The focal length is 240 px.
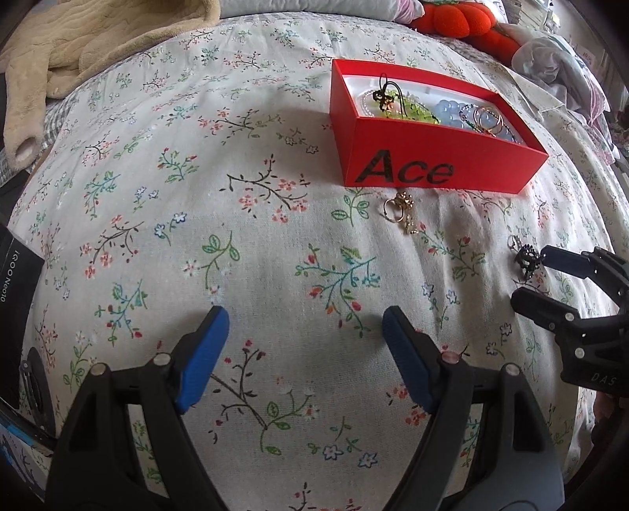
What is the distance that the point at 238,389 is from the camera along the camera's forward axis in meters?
0.100

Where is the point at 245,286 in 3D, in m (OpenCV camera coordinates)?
(-0.031, 0.020, 0.125)

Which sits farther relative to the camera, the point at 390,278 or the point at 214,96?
the point at 214,96

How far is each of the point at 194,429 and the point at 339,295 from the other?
0.343ft

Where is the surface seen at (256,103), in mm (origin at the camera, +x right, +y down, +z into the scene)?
(-46, -140, 203)

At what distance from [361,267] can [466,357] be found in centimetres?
8.5

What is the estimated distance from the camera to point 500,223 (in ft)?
0.453

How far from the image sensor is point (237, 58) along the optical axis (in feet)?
0.918

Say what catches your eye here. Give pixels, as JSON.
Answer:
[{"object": "clip", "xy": [526, 260]}]

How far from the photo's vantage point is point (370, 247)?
13.8 cm

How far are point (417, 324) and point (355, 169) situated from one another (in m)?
0.099

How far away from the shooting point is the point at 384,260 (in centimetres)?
13.4

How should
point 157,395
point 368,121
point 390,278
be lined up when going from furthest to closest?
point 390,278, point 368,121, point 157,395

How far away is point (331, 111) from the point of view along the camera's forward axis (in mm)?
182

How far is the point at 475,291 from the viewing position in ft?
0.400

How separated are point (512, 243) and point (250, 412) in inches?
8.04

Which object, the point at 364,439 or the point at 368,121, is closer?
the point at 364,439

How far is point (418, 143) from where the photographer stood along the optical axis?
121 millimetres
